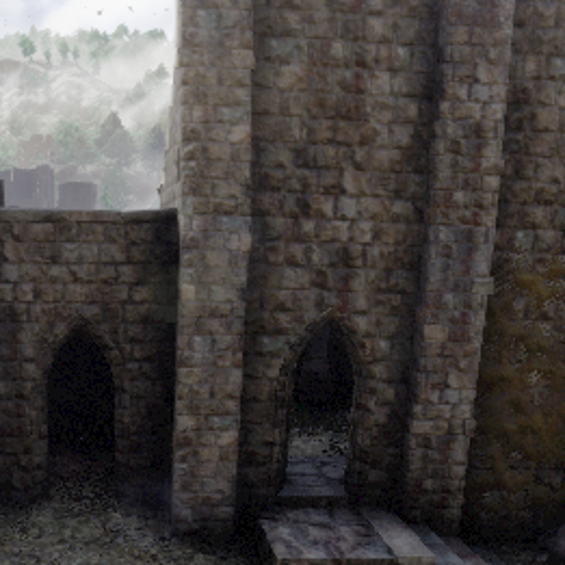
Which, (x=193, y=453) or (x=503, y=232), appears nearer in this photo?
(x=193, y=453)

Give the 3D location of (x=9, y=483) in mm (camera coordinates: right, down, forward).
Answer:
(-5971, 4409, 14079)

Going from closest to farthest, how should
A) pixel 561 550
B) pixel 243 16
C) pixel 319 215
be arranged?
pixel 243 16 → pixel 319 215 → pixel 561 550

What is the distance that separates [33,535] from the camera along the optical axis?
1309 cm

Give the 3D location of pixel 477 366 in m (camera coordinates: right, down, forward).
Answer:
(3.97, 1.85, 15.07)

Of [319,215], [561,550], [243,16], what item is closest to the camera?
[243,16]

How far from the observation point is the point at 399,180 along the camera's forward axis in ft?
48.6

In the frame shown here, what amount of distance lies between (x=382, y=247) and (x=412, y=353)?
233cm

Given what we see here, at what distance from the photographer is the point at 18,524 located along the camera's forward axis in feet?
43.8

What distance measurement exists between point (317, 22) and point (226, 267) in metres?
4.91

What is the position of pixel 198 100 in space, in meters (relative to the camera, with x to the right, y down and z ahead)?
(-1.65, -3.31, 13.41)

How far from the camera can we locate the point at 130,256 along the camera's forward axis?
47.5 feet

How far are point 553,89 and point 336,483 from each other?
9398 mm

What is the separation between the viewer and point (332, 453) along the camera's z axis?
18623 millimetres

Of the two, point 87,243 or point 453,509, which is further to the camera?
point 453,509

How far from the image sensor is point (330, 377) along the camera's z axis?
23767 millimetres

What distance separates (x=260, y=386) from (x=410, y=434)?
3.34 m

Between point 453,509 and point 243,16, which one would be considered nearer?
point 243,16

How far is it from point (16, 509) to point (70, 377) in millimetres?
4318

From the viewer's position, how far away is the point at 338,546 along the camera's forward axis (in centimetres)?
1305

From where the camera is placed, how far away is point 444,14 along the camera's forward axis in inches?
568

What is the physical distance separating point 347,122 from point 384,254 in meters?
2.71

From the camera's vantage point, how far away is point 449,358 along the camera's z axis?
14.9 meters
